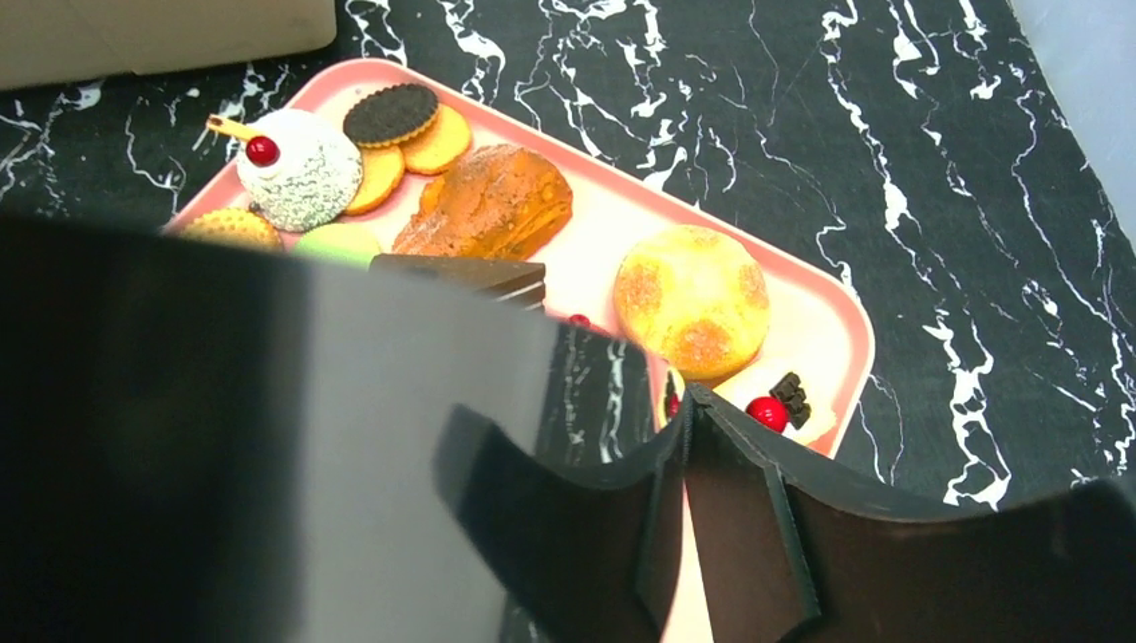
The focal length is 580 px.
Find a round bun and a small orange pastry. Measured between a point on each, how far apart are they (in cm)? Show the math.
Round bun: at (691, 298), depth ~ 23.0 cm
Small orange pastry: at (385, 166), depth ~ 28.1 cm
Gap across the image ~ 15.3 cm
Depth gap = 28.1 - 23.0 = 5.1 cm
Straight-line distance = sqrt(gap across the image**2 + depth gap**2) = sqrt(15.3**2 + 5.1**2) = 16.1 cm
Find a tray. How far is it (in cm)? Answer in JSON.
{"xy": [821, 340], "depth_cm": 26.0}
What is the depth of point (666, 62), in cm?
32.6
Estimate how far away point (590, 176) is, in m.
0.29
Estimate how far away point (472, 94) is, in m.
0.32
